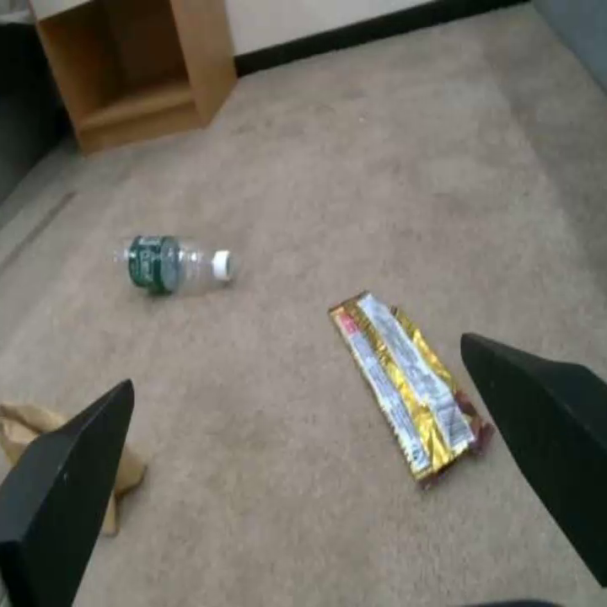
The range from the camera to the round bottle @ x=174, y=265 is 57.6cm.
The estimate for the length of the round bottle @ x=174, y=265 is 15.1cm.
